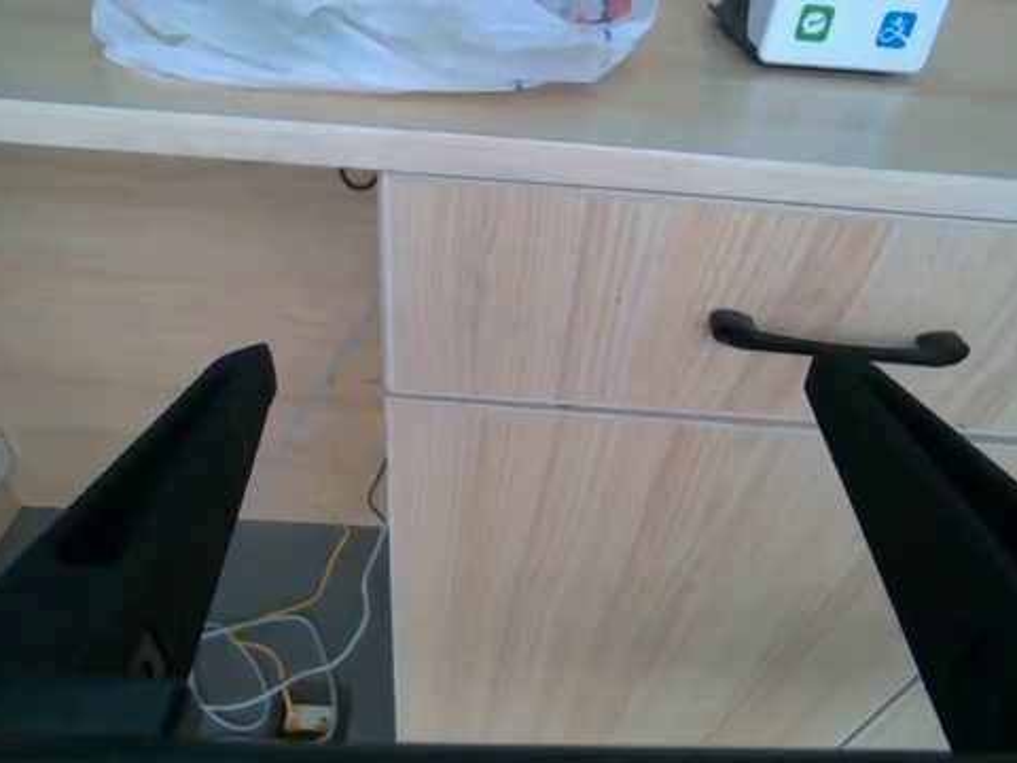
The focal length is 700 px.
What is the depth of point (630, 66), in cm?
35.0
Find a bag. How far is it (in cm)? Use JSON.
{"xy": [361, 45], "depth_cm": 28.5}
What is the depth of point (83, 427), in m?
1.12
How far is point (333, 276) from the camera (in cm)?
91.2
